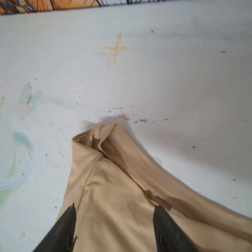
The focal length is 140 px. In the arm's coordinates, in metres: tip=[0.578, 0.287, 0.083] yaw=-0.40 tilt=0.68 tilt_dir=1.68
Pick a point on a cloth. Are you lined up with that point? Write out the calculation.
Cloth: at (113, 185)
Spot straight below the gripper: (135, 189)
Offset right in the image ~ -0.025 m
Offset up in the image ~ 0.002 m
Image right, in the arm's axes = (cos(yaw), sin(yaw)) = (cos(-0.40), sin(-0.40)) = (0.921, -0.389)
Image up, in the arm's axes = (-sin(yaw), cos(yaw)) = (0.389, 0.921)
Move = offset right * image right + offset up * image up = -0.025 * (0.921, -0.389) + 0.002 * (0.389, 0.921) = (-0.022, 0.012) m
New position = tip + move = (0.578, 0.287) + (-0.022, 0.012) = (0.556, 0.299) m
Distance to move = sqrt((-0.022)**2 + 0.012**2) = 0.025 m
Lined up (within 0.02 m)? 0.025 >= 0.02, so no
